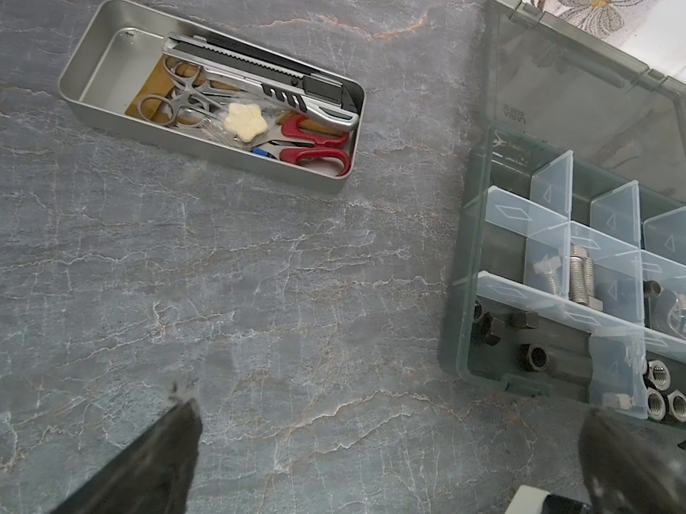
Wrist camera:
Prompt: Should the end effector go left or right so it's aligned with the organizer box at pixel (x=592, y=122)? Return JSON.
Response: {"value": "right"}

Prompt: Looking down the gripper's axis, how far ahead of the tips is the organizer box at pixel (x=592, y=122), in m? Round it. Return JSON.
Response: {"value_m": 0.36}

